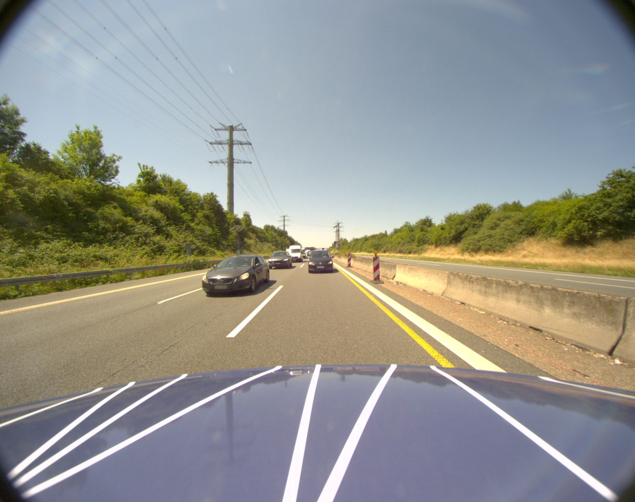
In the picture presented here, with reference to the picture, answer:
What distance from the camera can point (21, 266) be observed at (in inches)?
445

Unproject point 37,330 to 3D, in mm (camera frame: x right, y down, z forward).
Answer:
(-6584, 1786, 5212)

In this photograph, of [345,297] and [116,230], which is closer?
[345,297]

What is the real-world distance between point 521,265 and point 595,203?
1073cm

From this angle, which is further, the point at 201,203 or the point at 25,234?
the point at 201,203

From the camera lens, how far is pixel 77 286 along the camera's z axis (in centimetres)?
1152

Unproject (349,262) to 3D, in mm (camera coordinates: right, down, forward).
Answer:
(2782, 860, 20229)

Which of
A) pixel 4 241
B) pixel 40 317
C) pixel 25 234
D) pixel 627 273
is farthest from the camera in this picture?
pixel 627 273

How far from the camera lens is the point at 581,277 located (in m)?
15.0

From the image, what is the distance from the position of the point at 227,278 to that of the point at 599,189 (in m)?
35.1

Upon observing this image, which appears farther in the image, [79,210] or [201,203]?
[201,203]

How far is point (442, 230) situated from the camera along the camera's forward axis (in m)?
51.3

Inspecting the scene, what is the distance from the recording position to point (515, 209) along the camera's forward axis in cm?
3527

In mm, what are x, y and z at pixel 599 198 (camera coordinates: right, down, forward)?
(28390, -5536, 22535)

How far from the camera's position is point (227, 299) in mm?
8000

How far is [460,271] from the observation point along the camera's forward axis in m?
18.6

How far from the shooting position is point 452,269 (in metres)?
19.9

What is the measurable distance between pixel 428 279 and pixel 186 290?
10.3 metres

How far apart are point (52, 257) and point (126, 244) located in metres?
6.38

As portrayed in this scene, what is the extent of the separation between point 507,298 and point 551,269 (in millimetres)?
22726

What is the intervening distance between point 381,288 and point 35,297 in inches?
584

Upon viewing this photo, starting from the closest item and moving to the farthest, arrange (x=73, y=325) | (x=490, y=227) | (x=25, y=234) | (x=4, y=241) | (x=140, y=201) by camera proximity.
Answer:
(x=73, y=325)
(x=4, y=241)
(x=25, y=234)
(x=140, y=201)
(x=490, y=227)

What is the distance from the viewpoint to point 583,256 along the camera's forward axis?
21.1 m
